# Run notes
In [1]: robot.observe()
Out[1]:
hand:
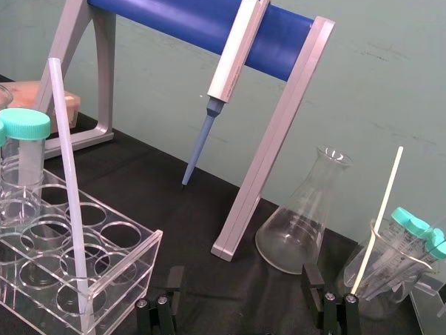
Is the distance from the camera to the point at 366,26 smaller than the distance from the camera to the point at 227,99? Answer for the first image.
No.
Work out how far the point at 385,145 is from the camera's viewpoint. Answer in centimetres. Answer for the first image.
64.0 centimetres.
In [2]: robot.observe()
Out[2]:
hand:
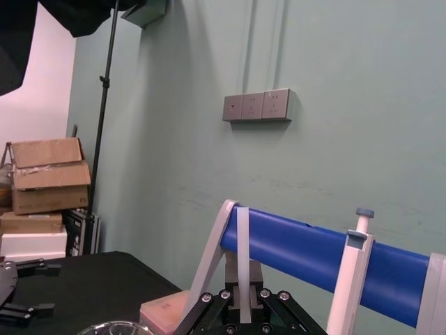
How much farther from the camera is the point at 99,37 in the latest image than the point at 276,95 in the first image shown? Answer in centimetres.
137.5 centimetres.
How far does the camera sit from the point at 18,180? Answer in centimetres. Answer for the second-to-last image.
23.4 centimetres.
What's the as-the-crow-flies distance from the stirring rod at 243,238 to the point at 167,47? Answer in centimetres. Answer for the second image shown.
137.8 centimetres.
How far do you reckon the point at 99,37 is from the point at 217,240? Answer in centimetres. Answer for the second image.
220.5 centimetres.
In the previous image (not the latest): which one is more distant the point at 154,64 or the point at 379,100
The point at 154,64.
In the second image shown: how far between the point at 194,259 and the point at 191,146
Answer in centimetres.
45.6 centimetres.
